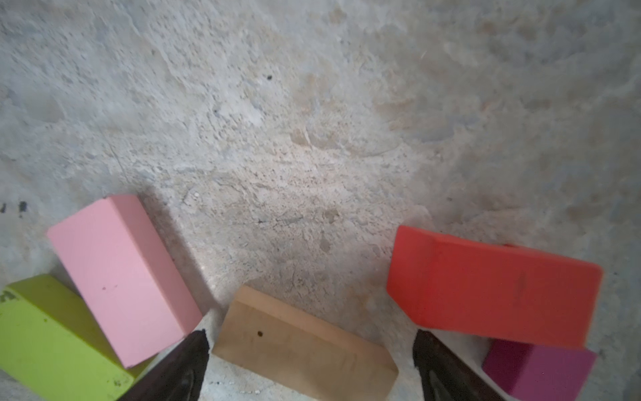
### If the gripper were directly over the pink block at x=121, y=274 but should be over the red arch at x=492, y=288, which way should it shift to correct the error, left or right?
Right

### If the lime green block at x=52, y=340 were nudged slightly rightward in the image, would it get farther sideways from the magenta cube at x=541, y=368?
No

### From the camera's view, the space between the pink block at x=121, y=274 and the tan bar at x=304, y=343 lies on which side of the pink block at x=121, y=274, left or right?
Right

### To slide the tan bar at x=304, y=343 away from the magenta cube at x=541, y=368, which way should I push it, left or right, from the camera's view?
Left

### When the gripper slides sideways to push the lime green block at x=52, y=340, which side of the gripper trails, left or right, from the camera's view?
Right

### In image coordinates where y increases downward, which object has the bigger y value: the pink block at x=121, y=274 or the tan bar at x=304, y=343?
The tan bar

